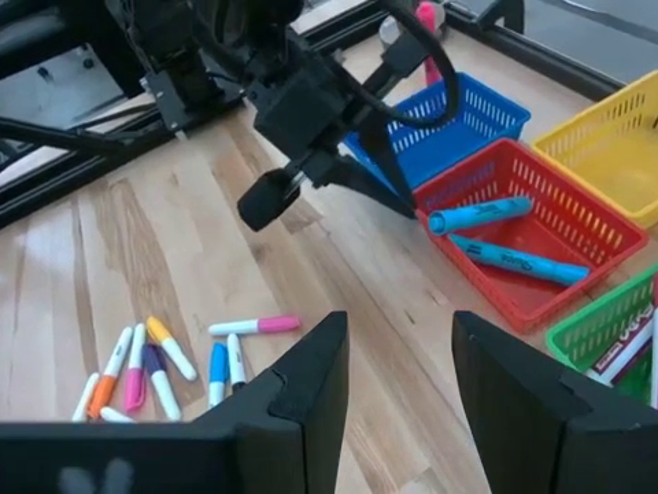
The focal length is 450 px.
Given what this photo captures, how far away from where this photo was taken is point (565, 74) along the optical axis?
48.7cm

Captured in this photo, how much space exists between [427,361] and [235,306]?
0.630 feet

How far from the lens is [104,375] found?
1.356 feet

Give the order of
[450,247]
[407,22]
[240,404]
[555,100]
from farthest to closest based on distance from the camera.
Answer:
[555,100] > [450,247] > [407,22] > [240,404]

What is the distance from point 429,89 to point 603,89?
0.18 metres

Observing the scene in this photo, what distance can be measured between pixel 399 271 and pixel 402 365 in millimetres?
91

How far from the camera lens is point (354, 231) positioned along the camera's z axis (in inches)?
17.73

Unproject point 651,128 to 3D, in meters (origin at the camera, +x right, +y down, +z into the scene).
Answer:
(0.314, -0.116, 0.410)

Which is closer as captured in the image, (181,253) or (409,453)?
(409,453)

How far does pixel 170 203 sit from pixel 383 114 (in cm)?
35.2

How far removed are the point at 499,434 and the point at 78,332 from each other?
491mm

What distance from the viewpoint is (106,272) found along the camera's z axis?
51.8cm

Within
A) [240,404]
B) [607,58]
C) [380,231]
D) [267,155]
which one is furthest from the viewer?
[607,58]

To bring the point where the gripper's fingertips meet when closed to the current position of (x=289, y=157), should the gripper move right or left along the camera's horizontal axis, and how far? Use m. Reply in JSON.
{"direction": "left", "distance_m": 0.044}

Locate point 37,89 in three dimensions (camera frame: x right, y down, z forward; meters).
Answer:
(-1.978, -1.068, 3.135)

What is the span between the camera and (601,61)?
177.7cm

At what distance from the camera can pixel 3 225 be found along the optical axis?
63.5cm

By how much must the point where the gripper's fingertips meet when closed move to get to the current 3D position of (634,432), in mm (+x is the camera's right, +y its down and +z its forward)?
(14, 1, -64)

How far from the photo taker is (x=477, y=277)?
33.3 cm

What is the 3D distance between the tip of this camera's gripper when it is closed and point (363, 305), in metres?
0.29

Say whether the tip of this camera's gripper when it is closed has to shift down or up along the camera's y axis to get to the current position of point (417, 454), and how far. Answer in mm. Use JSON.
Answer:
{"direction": "down", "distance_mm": 127}

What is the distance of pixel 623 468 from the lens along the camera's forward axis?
0.05m

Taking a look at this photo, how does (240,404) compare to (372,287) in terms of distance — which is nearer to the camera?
(240,404)

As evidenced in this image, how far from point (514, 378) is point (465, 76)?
449 mm

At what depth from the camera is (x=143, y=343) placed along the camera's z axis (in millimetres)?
427

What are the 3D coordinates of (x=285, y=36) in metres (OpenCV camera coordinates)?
(-0.029, -0.142, 0.302)

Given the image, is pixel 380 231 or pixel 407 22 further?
pixel 380 231
